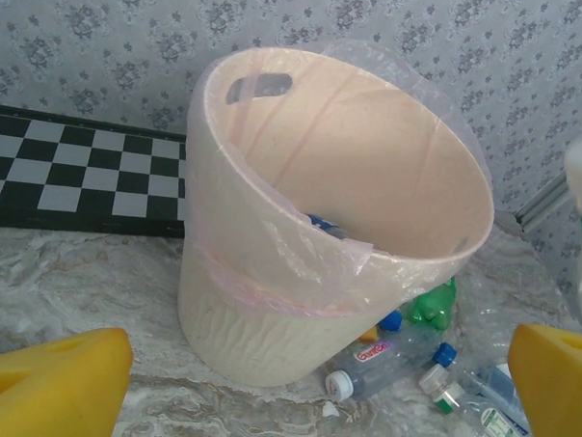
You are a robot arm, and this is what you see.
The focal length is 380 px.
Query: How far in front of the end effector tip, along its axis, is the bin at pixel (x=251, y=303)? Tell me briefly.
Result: 155mm or so.
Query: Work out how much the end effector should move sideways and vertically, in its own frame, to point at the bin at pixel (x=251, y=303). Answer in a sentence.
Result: Move 49mm to the left and 116mm down.
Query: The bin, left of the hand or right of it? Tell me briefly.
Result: Looks like left.
